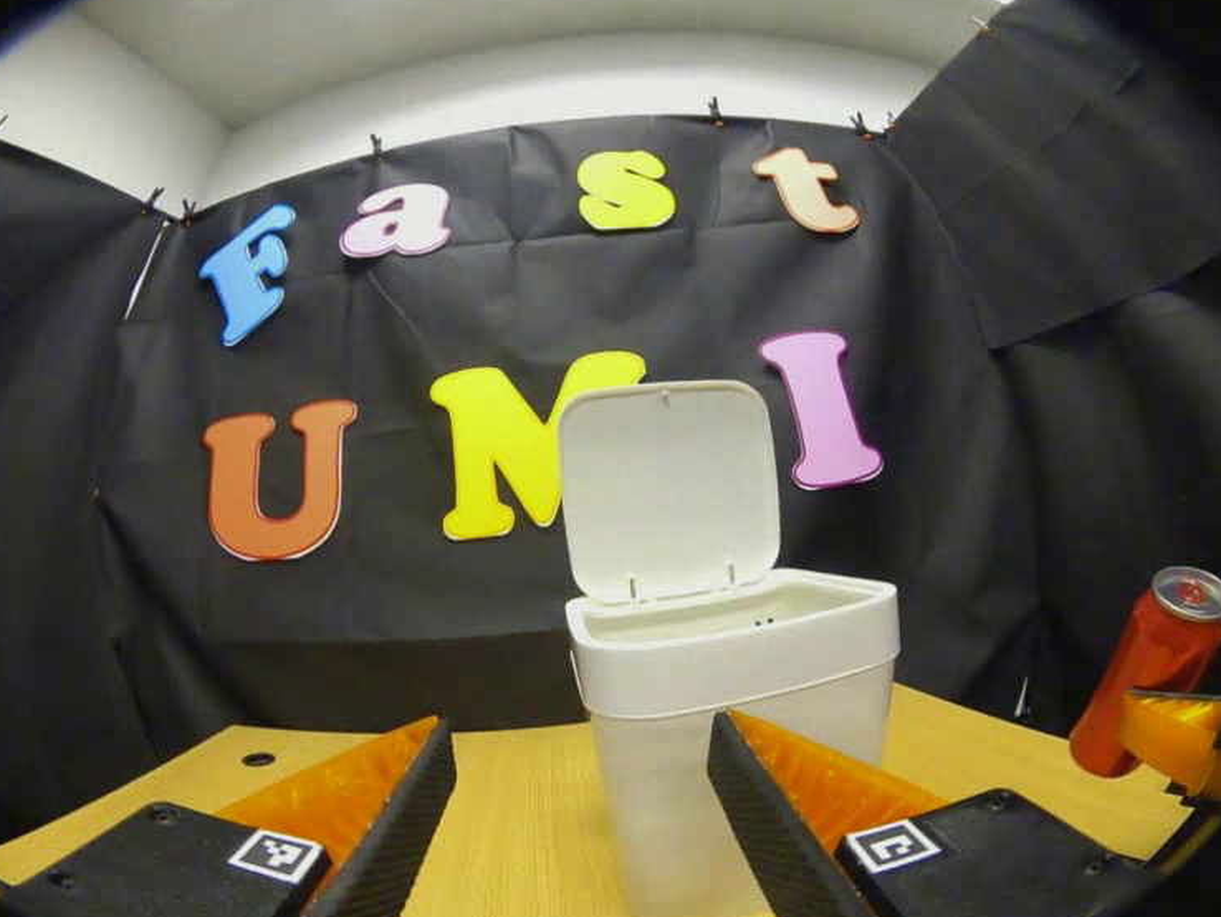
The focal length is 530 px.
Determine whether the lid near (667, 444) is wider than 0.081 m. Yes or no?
Yes

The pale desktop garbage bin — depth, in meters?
Approximately 0.227 m

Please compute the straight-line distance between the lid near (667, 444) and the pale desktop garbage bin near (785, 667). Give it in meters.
Approximately 0.244 m

